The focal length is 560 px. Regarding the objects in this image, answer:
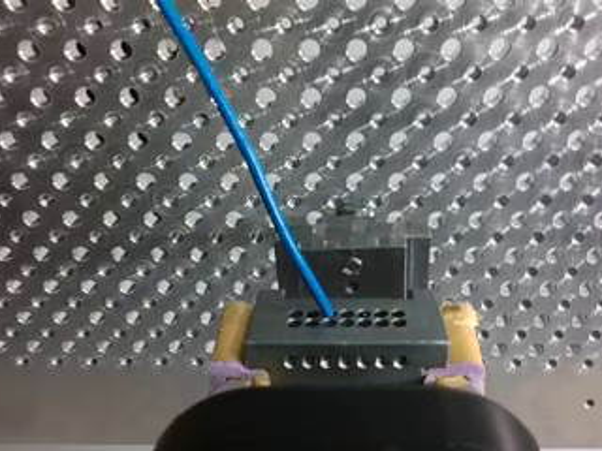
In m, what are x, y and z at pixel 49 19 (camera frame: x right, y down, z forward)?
(-0.107, -0.088, 0.253)

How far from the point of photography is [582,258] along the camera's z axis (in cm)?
28.8

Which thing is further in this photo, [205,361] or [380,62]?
[205,361]

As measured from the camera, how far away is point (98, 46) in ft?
0.846

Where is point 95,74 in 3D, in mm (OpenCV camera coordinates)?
(-92, -68, 264)

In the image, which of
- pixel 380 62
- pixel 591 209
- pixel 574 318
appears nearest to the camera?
pixel 380 62

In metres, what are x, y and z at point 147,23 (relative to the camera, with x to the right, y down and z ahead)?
(-0.065, -0.086, 0.250)

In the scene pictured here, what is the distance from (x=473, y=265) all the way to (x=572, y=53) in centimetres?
11.3

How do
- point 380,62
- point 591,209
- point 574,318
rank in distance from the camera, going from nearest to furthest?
point 380,62 < point 591,209 < point 574,318

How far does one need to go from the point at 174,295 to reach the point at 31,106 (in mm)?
116

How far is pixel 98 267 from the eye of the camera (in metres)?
0.313

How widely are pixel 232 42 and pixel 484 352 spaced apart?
8.46 inches

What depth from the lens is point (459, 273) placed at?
0.295 m

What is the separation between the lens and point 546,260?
29.0 cm

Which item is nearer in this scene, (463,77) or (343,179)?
(463,77)

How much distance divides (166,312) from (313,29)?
0.570 feet

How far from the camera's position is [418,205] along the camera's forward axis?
28.2 centimetres

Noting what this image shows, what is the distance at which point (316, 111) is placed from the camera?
0.264 meters

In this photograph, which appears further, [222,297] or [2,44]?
[222,297]

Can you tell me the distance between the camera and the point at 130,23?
0.824 ft

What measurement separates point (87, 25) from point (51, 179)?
3.13 inches

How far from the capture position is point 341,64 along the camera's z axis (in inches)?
9.99

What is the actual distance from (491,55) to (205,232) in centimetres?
16.3
